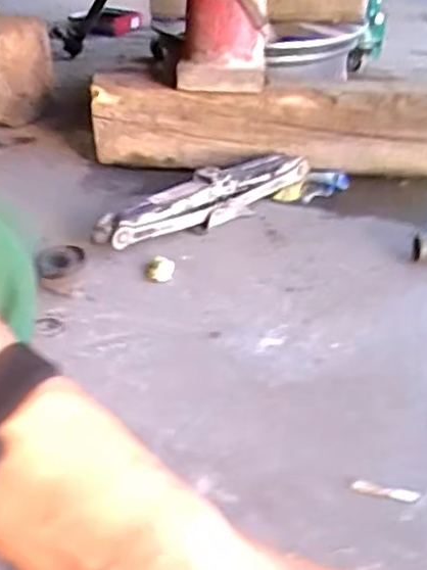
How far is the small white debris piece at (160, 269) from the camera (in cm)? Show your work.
Edge pixels: (145, 269), (174, 269)
Actual size ≈ 4.1 cm
Apparent size = 174 − 145 = 29 px
Focal length ≈ 700 px
Distance from the camera = focal length × actual size / apparent size = 700 × 4.1 / 29 = 99.0 cm
